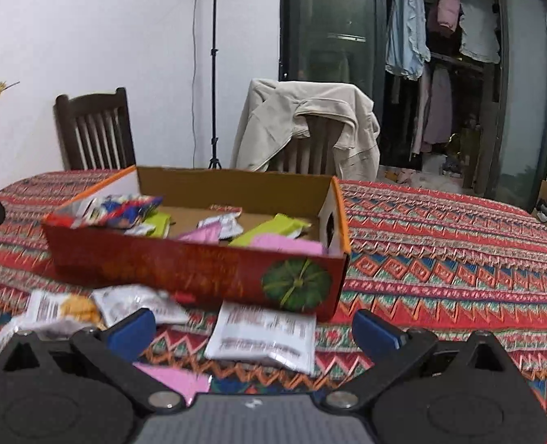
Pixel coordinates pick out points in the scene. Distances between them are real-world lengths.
Query: How far is it from the point at (x=168, y=117) over to the point at (x=228, y=29)? Reply in plain English.
Result: Close to 0.69 m.
Query: Tell me the distance between the camera and the point at (x=168, y=117). Reply in plain English.
Result: I'd say 1.47 m.
Query: If you stretched a string from the point at (x=172, y=103) straight to the point at (x=391, y=89), how long would it be? Reply in plain English.
Result: About 2.25 m, straight-line.
Query: Check whether the point at (x=172, y=103) lies at a greater depth than the point at (x=349, y=311).
Result: Yes.
Query: Depth order question: does the point at (x=391, y=89) come after the point at (x=115, y=259) going away from the camera?
Result: Yes.
